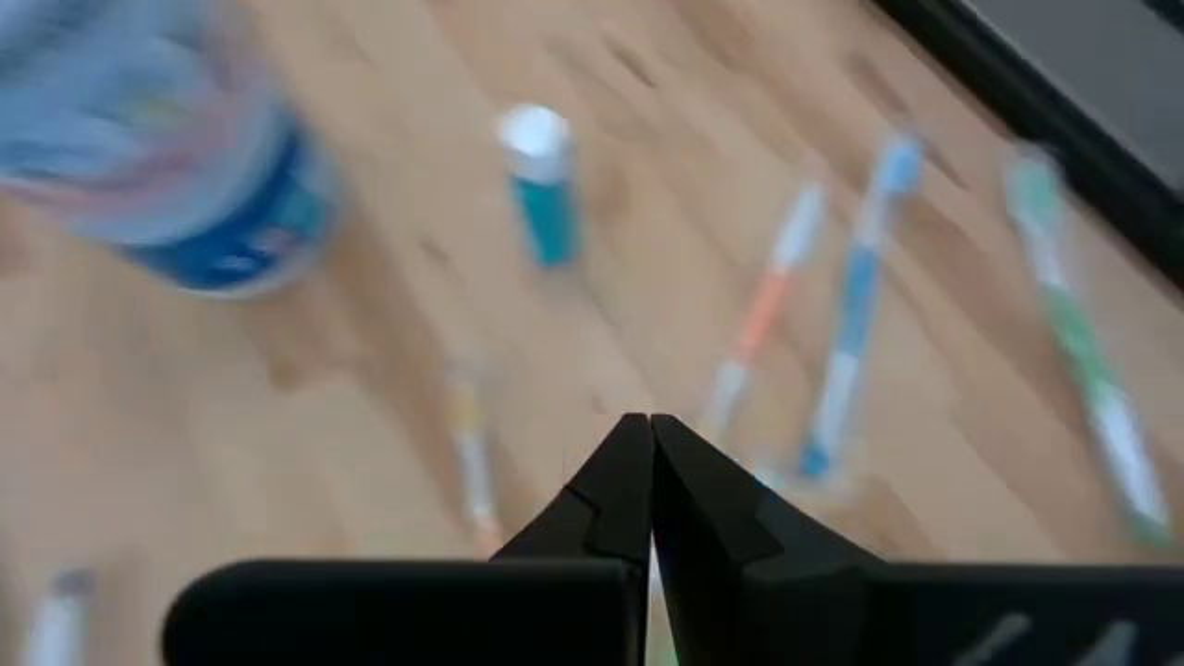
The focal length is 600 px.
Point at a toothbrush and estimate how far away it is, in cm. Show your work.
Location: (1033, 174)
Endpoints: (1019, 149), (1145, 536)
Span in pixels = √((1145 − 1019)² + (536 − 149)²) = 407 px
Real span ≈ 19.9 cm
Distance from the camera = focal length × real span ÷ span in pixels = 600 × 19.9 ÷ 407 = 29.3 cm
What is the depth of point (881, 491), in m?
0.270
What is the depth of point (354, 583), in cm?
3.5
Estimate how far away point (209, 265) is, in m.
0.268
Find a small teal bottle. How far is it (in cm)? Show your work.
Location: (537, 130)
Endpoints: (513, 192), (574, 178)
Span in pixels = √((574 − 513)² + (192 − 178)²) = 63 px
Real span ≈ 2.6 cm
Distance from the camera = focal length × real span ÷ span in pixels = 600 × 2.6 ÷ 63 = 24.8 cm
